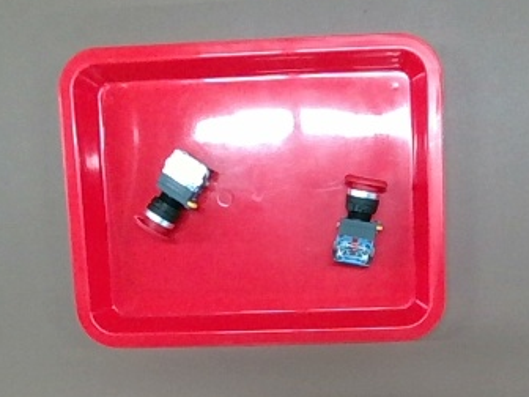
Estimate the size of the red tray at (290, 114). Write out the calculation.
Real size ~ 32.7 cm
Edges: (69, 195), (442, 186)
Apparent size = sqrt((442 - 69)**2 + (195 - 186)**2) = 373 px
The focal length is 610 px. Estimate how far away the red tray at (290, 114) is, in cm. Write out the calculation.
Distance = focal length * real size / apparent size = 610 * 32.7 / 373 = 53.5 cm
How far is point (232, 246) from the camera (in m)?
0.57
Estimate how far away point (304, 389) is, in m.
0.58
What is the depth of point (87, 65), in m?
0.52
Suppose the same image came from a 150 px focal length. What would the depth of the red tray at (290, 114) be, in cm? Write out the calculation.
Distance = focal length * real size / apparent size = 150 * 32.7 / 373 = 13.2 cm
